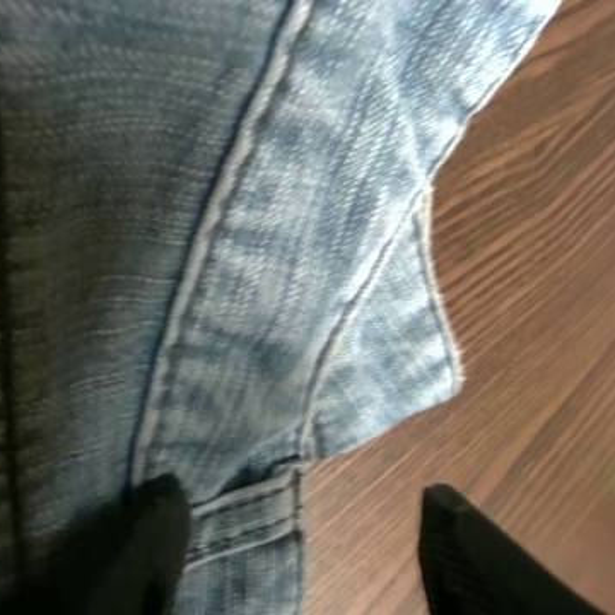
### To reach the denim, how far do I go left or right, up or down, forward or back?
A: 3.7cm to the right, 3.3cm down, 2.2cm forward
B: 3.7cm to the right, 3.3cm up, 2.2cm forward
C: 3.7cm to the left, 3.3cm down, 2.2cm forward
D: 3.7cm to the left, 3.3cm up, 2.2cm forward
D

